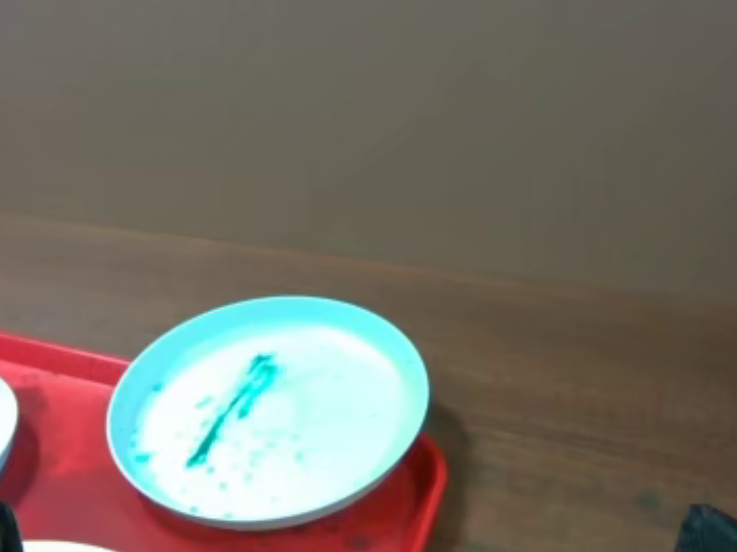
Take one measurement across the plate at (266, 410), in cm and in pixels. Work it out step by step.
Physical size: about 17.8 cm
Edges: (109, 412), (423, 412)
Apparent size = 423 - 109 = 314 px
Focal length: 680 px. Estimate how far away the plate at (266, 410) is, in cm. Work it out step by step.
Distance = focal length * physical size / apparent size = 680 * 17.8 / 314 = 38.5 cm
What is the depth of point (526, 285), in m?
0.60
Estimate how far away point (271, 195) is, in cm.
66.5
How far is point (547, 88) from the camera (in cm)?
54.6
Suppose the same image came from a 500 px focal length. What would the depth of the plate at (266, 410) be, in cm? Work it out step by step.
Distance = focal length * physical size / apparent size = 500 * 17.8 / 314 = 28.3 cm
